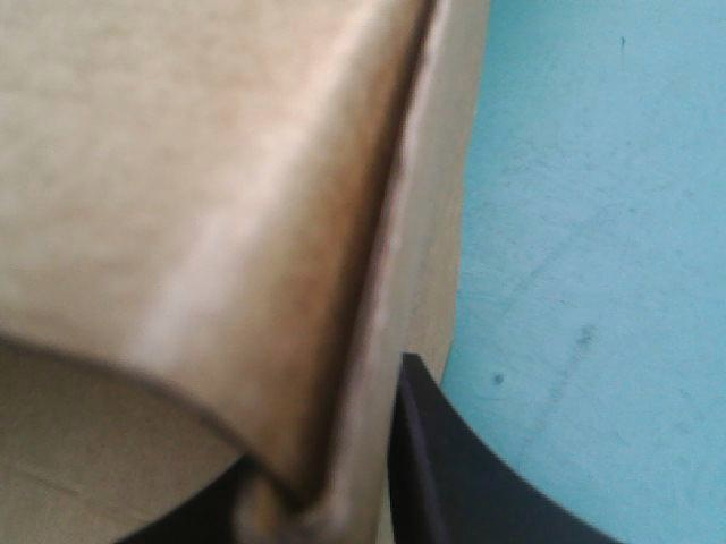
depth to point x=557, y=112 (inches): 10
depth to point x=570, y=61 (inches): 10
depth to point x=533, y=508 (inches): 3
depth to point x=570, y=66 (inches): 10
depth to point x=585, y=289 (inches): 9
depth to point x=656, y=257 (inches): 9
